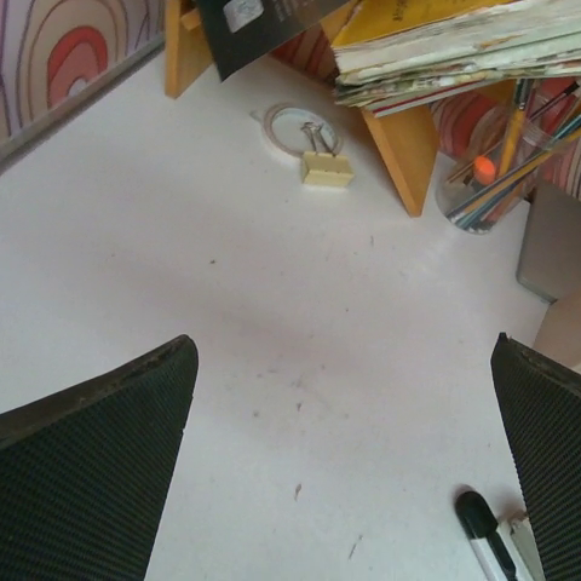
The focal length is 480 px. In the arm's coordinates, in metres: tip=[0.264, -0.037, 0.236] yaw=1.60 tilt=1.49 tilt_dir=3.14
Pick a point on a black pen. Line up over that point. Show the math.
Black pen: at (476, 517)
Going straight down, the gripper lands at: (224, 494)
Gap right in the image ~ 0.191 m
Gap up in the image ~ -0.006 m
Image right, in the arm's axes = (cos(yaw), sin(yaw)) = (cos(1.60), sin(1.60)) = (-0.029, 1.000)
Image up, in the arm's axes = (-sin(yaw), cos(yaw)) = (-1.000, -0.029)
Move = gap right * image right + gap up * image up = 0.191 * (-0.029, 1.000) + (-0.006) * (-1.000, -0.029) = (0.000, 0.191) m
Target = tip + move = (0.264, -0.037) + (0.000, 0.191) = (0.264, 0.154) m
Distance to move = sqrt(0.000**2 + 0.191**2) = 0.191 m
Lined up to begin with (within 0.02 m)? 0.191 >= 0.02, so no
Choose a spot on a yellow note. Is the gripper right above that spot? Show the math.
Yellow note: at (377, 18)
Going straight down, the gripper lands at: (224, 494)
Gap right in the image ~ 0.047 m
Gap up in the image ~ 0.344 m
Image right, in the arm's axes = (cos(yaw), sin(yaw)) = (cos(1.60), sin(1.60)) = (-0.029, 1.000)
Image up, in the arm's axes = (-sin(yaw), cos(yaw)) = (-1.000, -0.029)
Move = gap right * image right + gap up * image up = 0.047 * (-0.029, 1.000) + 0.344 * (-1.000, -0.029) = (-0.345, 0.037) m
Target = tip + move = (0.264, -0.037) + (-0.345, 0.037) = (-0.081, 0.000) m
Distance to move = sqrt((-0.345)**2 + 0.037**2) = 0.347 m
Lined up (within 0.02 m)? 0.347 >= 0.02, so no
